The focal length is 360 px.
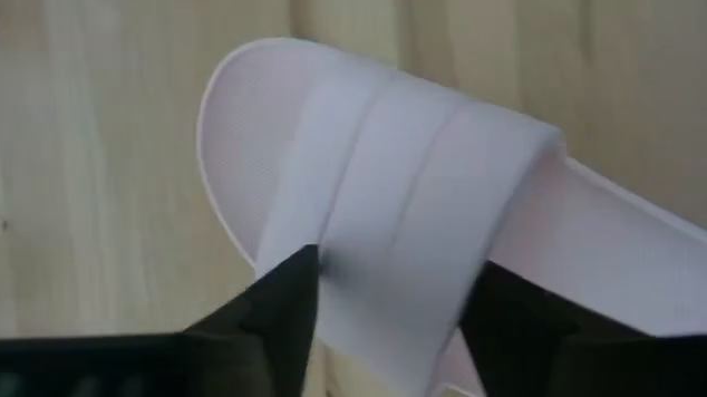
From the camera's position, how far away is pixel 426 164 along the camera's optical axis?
0.091 meters

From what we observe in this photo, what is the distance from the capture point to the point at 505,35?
14.3cm

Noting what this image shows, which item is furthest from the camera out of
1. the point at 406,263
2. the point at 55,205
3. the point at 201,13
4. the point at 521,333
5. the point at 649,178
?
the point at 55,205

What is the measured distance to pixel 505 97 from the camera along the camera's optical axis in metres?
0.144

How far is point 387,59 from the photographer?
6.18 inches

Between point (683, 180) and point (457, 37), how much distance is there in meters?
0.100

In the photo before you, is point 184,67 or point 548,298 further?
point 184,67

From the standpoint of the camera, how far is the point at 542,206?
129 millimetres

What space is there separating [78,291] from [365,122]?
0.203 m

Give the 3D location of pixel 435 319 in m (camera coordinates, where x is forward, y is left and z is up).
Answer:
(0.093, -0.021, -0.031)

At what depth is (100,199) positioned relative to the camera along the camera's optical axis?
0.641 feet

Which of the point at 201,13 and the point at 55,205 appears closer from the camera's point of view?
the point at 201,13

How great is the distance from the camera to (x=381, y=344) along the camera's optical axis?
10.3 centimetres

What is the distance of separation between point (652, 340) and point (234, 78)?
0.550 ft

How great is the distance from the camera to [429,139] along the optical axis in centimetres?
9.2

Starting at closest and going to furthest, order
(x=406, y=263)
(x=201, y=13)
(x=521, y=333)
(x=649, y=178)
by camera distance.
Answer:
(x=521, y=333) → (x=406, y=263) → (x=649, y=178) → (x=201, y=13)

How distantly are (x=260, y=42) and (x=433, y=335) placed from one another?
14.1 centimetres

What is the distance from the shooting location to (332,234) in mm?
103

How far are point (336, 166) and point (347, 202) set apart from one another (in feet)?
0.035

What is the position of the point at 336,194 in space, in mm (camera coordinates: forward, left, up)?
(102, 5, 1)

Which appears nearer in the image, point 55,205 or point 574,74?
point 574,74

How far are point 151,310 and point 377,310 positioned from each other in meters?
0.149

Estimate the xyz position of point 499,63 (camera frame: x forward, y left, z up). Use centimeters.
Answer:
(14.4, -5.8, 5.4)
